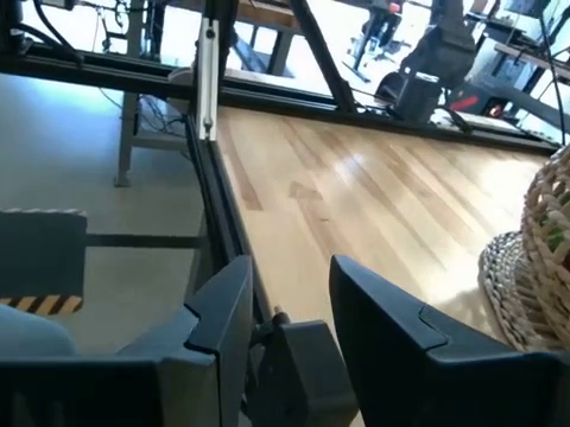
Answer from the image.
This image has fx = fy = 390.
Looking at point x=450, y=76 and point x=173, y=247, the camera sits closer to point x=450, y=76.
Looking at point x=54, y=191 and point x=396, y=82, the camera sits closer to point x=396, y=82.
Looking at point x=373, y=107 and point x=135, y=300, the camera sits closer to point x=373, y=107.
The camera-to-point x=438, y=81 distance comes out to 0.615m.
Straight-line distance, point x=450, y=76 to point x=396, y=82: 0.090m.
